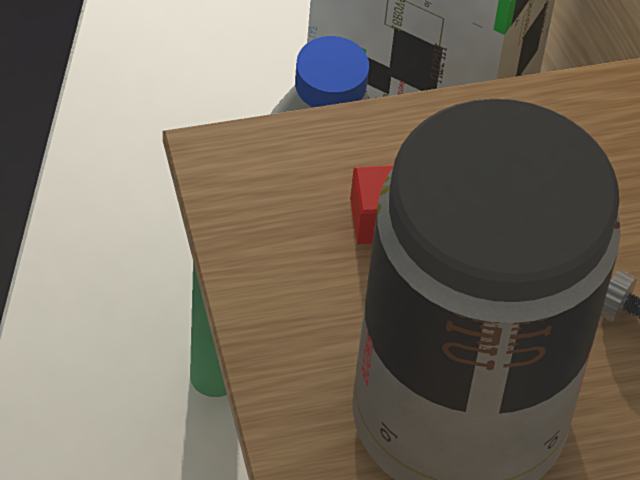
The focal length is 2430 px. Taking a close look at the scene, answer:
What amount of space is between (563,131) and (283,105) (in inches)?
9.89

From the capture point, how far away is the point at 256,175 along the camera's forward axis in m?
0.951

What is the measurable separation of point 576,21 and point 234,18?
19.4cm

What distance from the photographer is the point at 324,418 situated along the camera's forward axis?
88.9cm

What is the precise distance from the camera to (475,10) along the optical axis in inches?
40.70

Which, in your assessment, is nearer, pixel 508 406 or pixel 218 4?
pixel 508 406

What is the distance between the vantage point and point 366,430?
2.843 feet

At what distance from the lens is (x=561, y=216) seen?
2.528 feet

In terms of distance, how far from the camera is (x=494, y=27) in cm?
103.6

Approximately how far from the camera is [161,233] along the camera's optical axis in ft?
3.700

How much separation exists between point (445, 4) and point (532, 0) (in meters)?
0.041

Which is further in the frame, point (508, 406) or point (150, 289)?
point (150, 289)

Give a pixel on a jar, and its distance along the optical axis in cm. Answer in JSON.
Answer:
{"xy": [484, 293], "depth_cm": 76.3}

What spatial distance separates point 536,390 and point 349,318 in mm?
124

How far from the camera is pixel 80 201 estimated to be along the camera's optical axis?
113.6 cm

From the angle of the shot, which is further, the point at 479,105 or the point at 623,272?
the point at 623,272

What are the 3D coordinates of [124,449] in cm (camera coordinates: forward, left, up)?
(106.0, 8.5, -9.1)

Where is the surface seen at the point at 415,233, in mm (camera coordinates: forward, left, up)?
(764, -30, 2)
